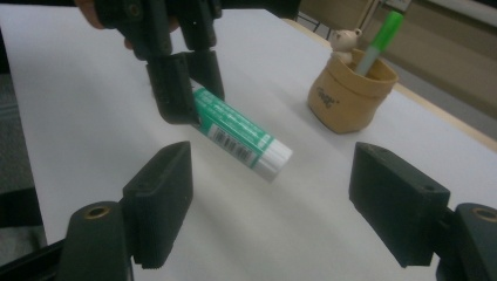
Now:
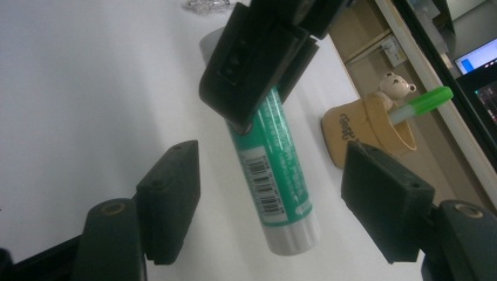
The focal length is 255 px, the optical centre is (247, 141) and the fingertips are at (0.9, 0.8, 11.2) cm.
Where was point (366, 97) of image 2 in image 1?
[327, 63]
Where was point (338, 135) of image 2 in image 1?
[322, 106]
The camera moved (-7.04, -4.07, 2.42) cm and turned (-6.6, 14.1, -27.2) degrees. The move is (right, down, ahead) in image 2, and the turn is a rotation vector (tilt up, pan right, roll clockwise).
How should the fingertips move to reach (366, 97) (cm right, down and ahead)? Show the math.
In image 1: (327, 63)
Lens distortion: small
Without the rotation = (327, 63) rotated by (6.6, -14.1, 27.2) degrees = (298, 67)
Shift in x = 298 − 366 = -68 px
Pixels from centre = 298 − 247 = 51 px
Depth = (focal length × move right − pixels from centre × move ahead) ÷ shift = (255 × (-7.04) − 51 × 2.42) ÷ (-68) = (-1795.2 − 123.42) ÷ (-68) = -1918.62 ÷ (-68) = 28.2 cm
Right of the camera = (x − centre x) × depth ÷ focal length = (366 − 247) × 28.2 ÷ 255 = 13.2 cm
Down from the camera = (y − centre y) × depth ÷ focal length = (97 − 141) × 28.2 ÷ 255 = -4.9 cm
From the fingertips = (right, down, depth) − fingertips = (13.2, -4.9, 28.2) − (0.9, 0.8, 11.2) = (12.3, -5.7, 17.0) cm
Between the fingers? no
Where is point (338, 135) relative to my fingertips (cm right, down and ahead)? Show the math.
In image 1: (322, 106)
Lens distortion: small
Without the rotation = (322, 106) rotated by (6.6, -14.1, 27.2) degrees = (274, 102)
Shift in x = 274 − 338 = -64 px
Pixels from centre = 274 − 247 = 27 px
Depth = (focal length × move right − pixels from centre × move ahead) ÷ shift = (255 × (-7.04) − 27 × 2.42) ÷ (-64) = (-1795.2 − 65.34) ÷ (-64) = -1860.54 ÷ (-64) = 29.1 cm
Right of the camera = (x − centre x) × depth ÷ focal length = (338 − 247) × 29.1 ÷ 255 = 10.4 cm
Down from the camera = (y − centre y) × depth ÷ focal length = (135 − 141) × 29.1 ÷ 255 = -0.7 cm
From the fingertips = (right, down, depth) − fingertips = (10.4, -0.7, 29.1) − (0.9, 0.8, 11.2) = (9.5, -1.5, 17.9) cm
Between the fingers? no
